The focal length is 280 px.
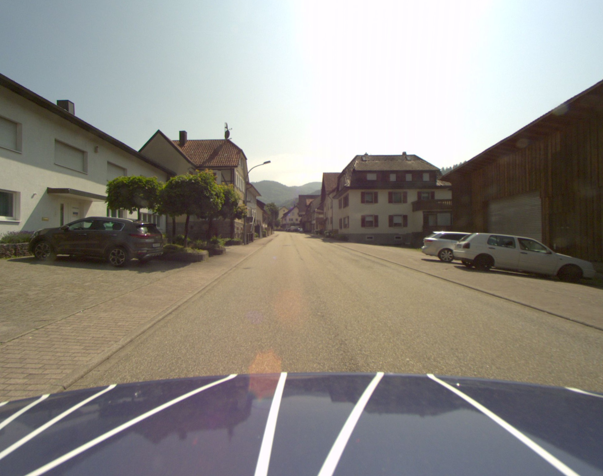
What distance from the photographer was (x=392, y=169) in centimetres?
3629

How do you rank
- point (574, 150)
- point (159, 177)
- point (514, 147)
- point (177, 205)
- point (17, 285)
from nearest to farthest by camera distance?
point (17, 285)
point (177, 205)
point (574, 150)
point (514, 147)
point (159, 177)

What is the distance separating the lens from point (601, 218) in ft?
39.1

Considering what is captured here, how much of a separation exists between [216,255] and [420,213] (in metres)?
27.3

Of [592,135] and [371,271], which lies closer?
[371,271]

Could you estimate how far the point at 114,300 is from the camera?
615 centimetres

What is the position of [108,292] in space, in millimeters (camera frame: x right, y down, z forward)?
(-4806, 1349, 6806)

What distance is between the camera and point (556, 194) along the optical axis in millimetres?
14132

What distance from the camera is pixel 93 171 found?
1552cm

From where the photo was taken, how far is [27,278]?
7303 mm

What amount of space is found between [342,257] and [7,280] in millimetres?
13435

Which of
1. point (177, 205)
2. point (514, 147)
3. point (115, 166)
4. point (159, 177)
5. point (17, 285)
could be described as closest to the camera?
point (17, 285)

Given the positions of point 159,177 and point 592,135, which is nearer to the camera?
point 592,135

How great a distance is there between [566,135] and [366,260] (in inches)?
410

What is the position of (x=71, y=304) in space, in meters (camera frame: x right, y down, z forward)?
(-4.87, 1.41, 5.77)

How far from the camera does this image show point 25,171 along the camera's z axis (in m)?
11.3

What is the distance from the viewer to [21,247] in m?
9.87

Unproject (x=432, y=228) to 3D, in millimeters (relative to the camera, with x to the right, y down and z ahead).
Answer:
(14351, -1070, 32574)

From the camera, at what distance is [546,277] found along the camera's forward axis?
11387 millimetres

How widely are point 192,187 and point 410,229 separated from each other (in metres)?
31.4

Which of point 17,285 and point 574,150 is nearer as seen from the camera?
point 17,285

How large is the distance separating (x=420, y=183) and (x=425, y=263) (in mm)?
26202

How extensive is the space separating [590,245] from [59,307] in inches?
712
